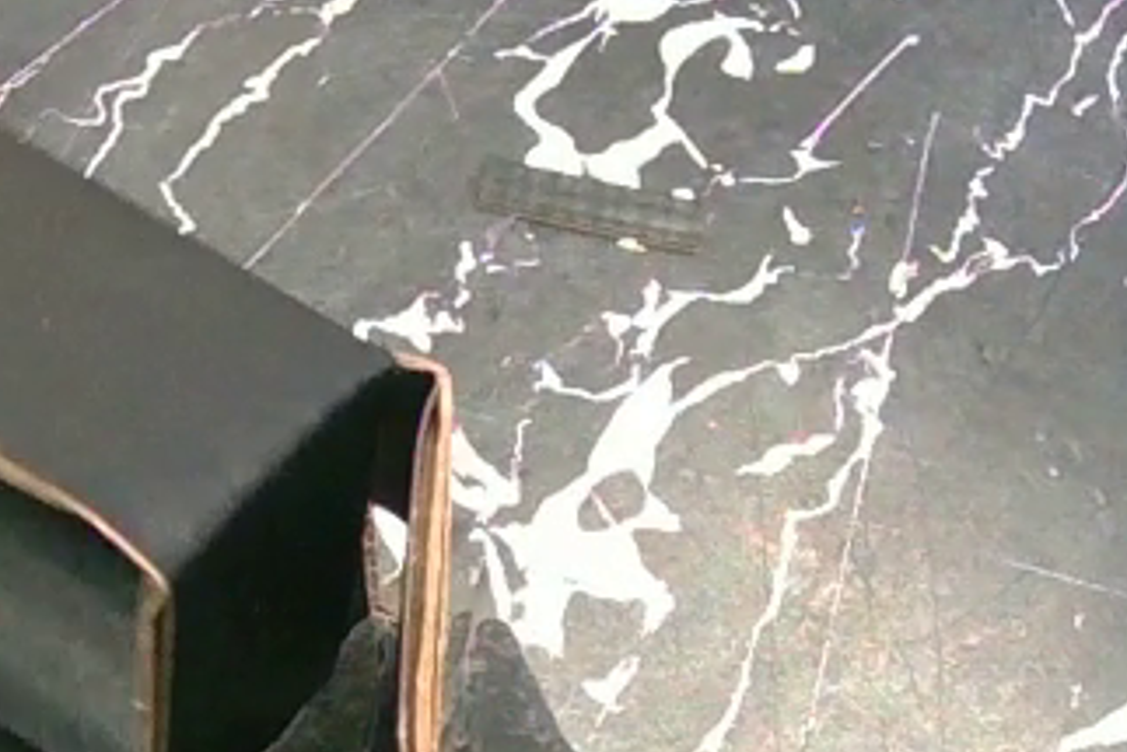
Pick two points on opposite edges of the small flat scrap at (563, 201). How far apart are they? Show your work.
True size ≈ 3.0 cm
Edge pixels: (475, 183), (705, 231)
Apparent size = √((705 - 475)² + (231 - 183)²) = 235 px
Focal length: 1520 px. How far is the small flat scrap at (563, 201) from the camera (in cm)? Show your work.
Distance from the camera = focal length × true size / apparent size = 1520 × 3.0 / 235 = 19.4 cm
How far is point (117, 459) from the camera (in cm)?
9.2
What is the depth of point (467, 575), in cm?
17.8
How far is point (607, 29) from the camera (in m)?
0.208
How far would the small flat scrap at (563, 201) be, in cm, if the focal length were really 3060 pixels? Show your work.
Distance from the camera = focal length × true size / apparent size = 3060 × 3.0 / 235 = 39.1 cm
